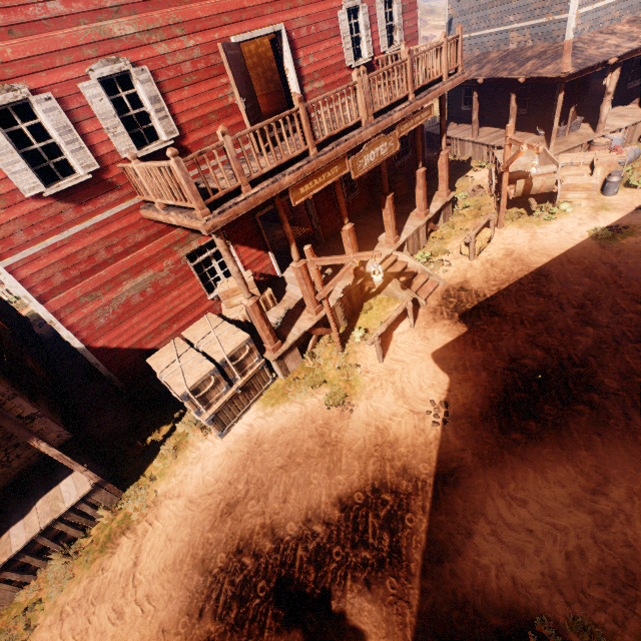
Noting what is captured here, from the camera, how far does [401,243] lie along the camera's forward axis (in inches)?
428

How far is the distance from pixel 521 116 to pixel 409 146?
6.30 metres

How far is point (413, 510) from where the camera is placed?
5777mm

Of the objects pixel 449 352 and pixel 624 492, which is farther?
pixel 449 352

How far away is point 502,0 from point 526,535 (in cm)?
2059

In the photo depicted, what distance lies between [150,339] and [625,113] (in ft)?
68.7

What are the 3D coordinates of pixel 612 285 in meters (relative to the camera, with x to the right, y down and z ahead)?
(7.66, -0.91, 8.41)

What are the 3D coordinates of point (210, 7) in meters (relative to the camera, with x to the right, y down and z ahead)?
(-2.56, -7.30, 7.48)

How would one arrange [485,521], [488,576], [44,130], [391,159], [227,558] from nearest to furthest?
[488,576] < [485,521] < [227,558] < [44,130] < [391,159]

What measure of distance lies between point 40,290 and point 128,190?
9.44 ft

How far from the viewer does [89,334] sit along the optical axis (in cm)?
772

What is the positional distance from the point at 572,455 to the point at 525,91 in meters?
24.1

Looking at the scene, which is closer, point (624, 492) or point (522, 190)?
point (624, 492)

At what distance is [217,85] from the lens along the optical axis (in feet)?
26.5

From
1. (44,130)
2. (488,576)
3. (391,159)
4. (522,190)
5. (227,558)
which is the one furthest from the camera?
(391,159)

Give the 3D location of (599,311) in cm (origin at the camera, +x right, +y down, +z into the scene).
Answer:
(688, -21, 791)

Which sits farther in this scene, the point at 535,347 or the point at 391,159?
the point at 391,159

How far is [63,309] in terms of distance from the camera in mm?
7211

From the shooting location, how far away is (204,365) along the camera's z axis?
748cm

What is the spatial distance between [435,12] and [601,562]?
82.1 m

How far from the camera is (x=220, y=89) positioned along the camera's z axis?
8.17 metres

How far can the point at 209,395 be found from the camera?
7562mm

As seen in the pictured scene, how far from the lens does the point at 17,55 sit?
564 centimetres
